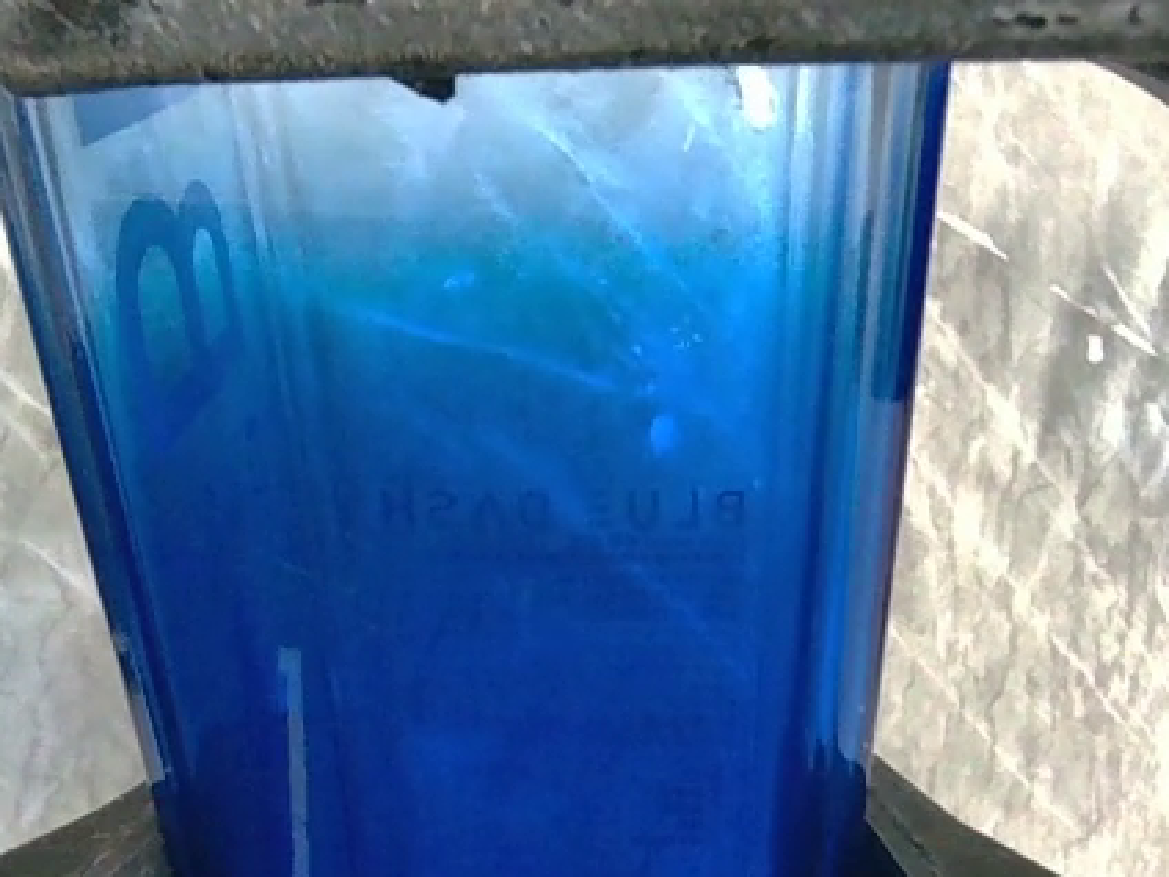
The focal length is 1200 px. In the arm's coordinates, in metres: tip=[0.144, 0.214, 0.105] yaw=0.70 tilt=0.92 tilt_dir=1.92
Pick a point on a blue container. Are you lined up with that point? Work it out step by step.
Blue container: at (486, 337)
Spot straight below the gripper: (354, 682)
Offset right in the picture: about -0.031 m (measured in the arm's xy plane; from this camera angle, the point appears right of the landing spot)
Offset up in the picture: about 0.036 m
Picture right, in the arm's axes = (cos(yaw), sin(yaw)) = (cos(0.70), sin(0.70)) = (0.765, 0.644)
Picture up, in the arm's axes = (-sin(yaw), cos(yaw)) = (-0.644, 0.765)
Move = offset right * picture right + offset up * picture up = -0.031 * (0.765, 0.644) + 0.036 * (-0.644, 0.765) = (-0.047, 0.008) m
New position = tip + move = (0.144, 0.214) + (-0.047, 0.008) = (0.097, 0.222) m
Distance to move = sqrt((-0.047)^2 + 0.008^2) = 0.048 m
Lined up (within 0.02 m)? 0.048 >= 0.02, so no
